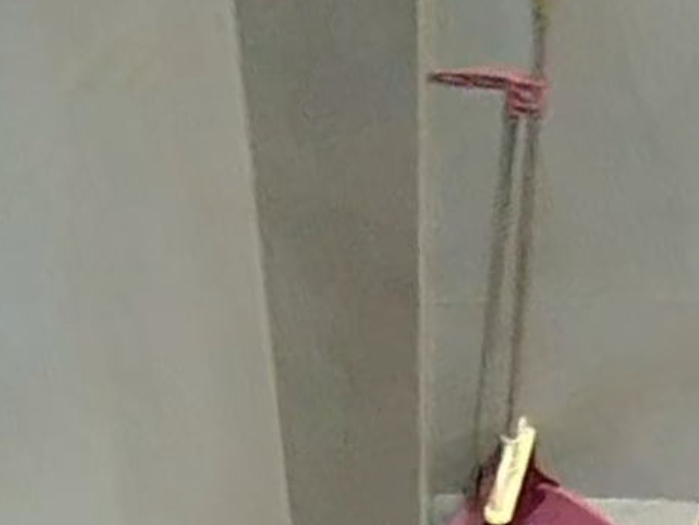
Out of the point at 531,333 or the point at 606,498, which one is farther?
the point at 606,498

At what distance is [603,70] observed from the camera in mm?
1107

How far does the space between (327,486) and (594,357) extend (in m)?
0.509

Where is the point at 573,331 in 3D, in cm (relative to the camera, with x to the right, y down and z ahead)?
(31.8, 10.1, 132.8)

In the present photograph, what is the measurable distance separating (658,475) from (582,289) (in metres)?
0.440

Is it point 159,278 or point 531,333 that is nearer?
point 159,278

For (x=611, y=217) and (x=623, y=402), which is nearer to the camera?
(x=611, y=217)

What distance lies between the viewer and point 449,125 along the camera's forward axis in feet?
3.560

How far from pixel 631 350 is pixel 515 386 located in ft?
0.605

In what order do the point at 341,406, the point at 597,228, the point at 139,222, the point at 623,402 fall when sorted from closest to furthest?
the point at 139,222 → the point at 341,406 → the point at 597,228 → the point at 623,402

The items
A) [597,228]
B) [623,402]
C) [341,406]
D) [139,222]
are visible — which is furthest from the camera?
[623,402]

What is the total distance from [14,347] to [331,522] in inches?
18.56

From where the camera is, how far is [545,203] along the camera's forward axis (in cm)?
119.2

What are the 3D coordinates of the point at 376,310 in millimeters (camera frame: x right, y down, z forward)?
(28, 53, 998)

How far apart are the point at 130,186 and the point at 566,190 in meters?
0.672

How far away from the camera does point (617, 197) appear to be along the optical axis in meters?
1.234

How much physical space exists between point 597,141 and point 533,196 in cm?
9.9

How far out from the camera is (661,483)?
1.535 m

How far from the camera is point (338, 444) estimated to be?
1049 mm

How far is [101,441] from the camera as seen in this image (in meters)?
0.904

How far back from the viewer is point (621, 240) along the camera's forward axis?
4.176 feet

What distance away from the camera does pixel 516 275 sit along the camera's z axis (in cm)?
125.3

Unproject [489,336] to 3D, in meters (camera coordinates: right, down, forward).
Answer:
(0.197, 0.106, 1.307)
